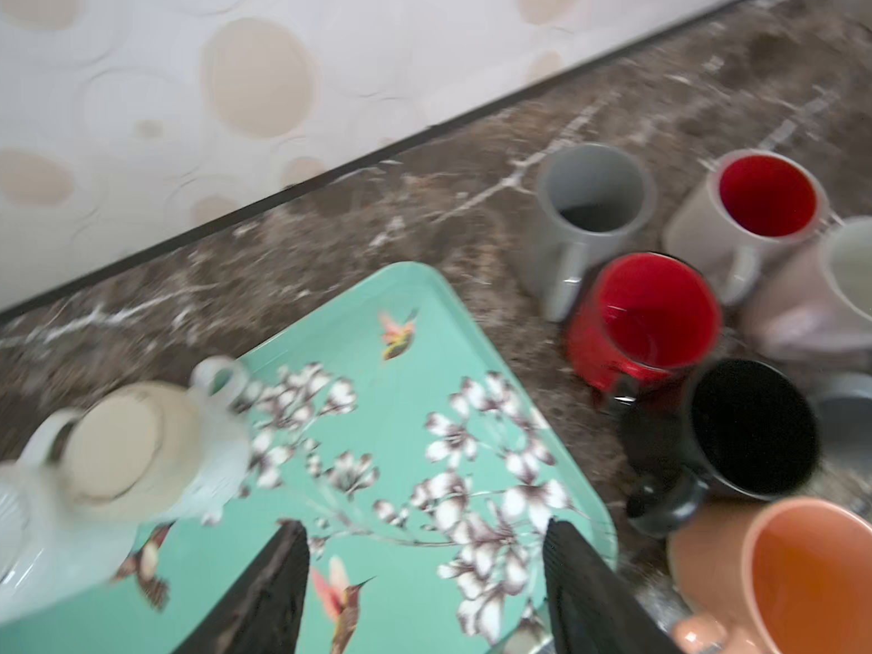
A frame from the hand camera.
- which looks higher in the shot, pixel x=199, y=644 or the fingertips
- the fingertips
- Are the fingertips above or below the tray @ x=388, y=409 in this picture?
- below
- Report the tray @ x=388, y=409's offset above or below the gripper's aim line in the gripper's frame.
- down 12.3 centimetres
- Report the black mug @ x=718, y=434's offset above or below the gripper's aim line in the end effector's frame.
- down 11.9 centimetres
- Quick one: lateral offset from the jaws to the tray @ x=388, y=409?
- left 3.1 centimetres
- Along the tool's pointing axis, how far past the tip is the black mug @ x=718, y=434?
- 17.1 centimetres
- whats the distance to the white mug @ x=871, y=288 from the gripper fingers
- 41.3 centimetres
